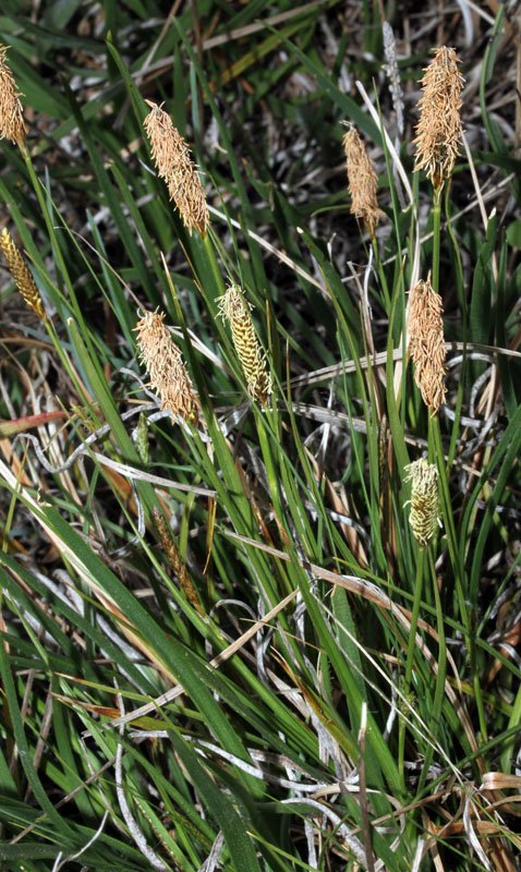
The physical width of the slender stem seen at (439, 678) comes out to 1 mm.
